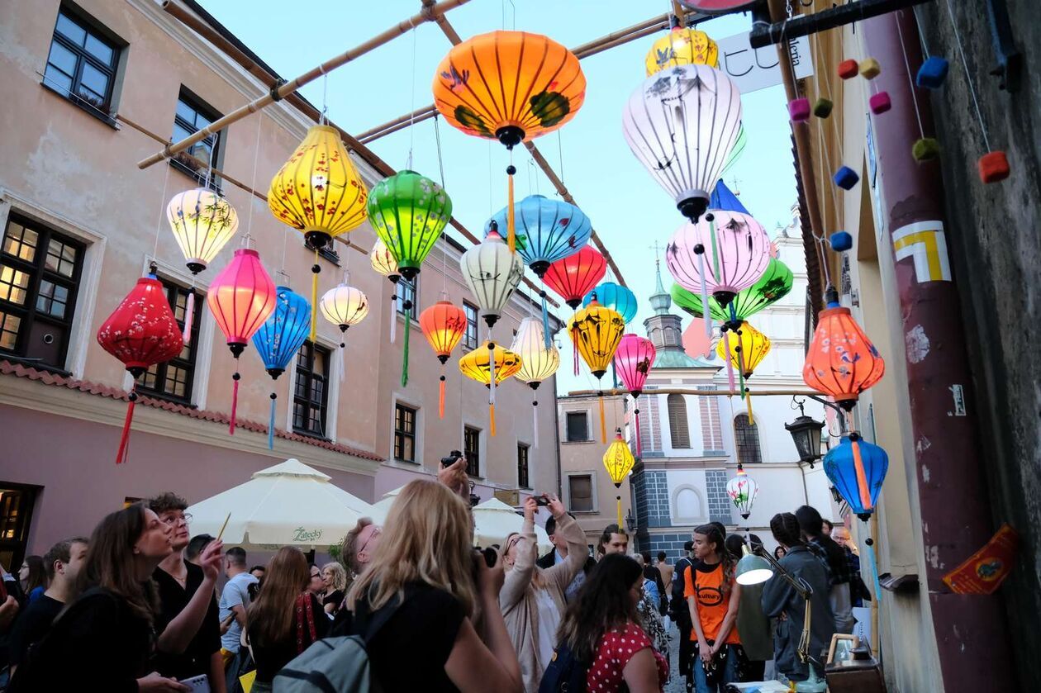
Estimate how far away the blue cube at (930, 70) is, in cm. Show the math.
Opposite edges: (933, 55), (933, 89)
Physical size ~ 8.1 cm
Size in the image = 89 - 55 = 34 px
Focal length ~ 660 px
Depth = focal length * physical size / size in the image = 660 * 8.1 / 34 = 157.2 cm
